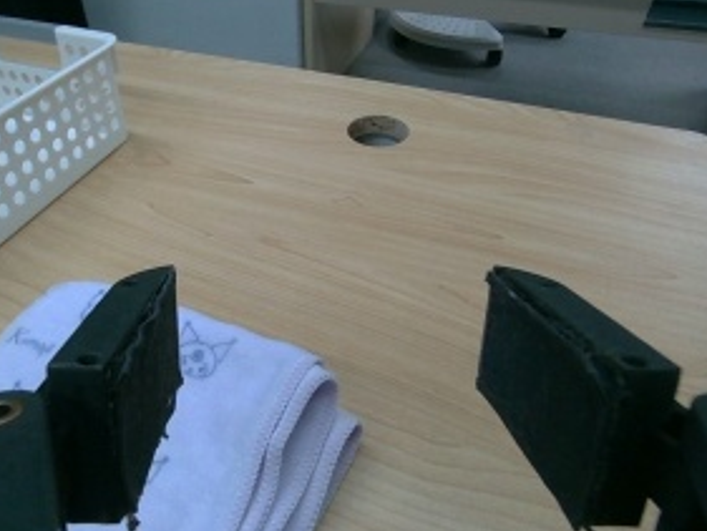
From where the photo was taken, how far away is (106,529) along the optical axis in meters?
0.19

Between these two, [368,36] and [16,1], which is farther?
[368,36]

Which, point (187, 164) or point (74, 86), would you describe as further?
point (187, 164)

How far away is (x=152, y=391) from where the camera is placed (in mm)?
79

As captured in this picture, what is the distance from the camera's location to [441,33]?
1.80 m

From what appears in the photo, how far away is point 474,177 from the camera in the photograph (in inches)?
15.98

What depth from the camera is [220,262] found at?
0.33m

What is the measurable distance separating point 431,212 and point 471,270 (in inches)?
2.29

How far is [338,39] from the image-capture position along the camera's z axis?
1676mm

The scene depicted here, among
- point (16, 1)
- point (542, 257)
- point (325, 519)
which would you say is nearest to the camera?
point (325, 519)

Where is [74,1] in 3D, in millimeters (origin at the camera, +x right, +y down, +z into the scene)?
(-751, -715, 1386)

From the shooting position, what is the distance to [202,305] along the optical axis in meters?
0.31

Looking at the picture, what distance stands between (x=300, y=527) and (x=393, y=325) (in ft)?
0.40

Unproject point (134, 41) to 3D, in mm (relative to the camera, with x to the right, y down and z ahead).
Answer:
(-667, -685, 1596)

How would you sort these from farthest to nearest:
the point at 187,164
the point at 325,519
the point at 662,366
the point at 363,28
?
the point at 363,28
the point at 187,164
the point at 325,519
the point at 662,366

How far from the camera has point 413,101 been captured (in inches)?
19.22

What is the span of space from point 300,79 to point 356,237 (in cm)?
23.5

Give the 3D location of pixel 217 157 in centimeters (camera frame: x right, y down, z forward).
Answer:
(-10.7, -8.5, 41.8)

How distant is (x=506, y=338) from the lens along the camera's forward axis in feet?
0.31

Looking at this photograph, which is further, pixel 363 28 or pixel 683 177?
pixel 363 28

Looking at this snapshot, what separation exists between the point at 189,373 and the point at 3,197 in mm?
197

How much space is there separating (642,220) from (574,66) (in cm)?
167.2
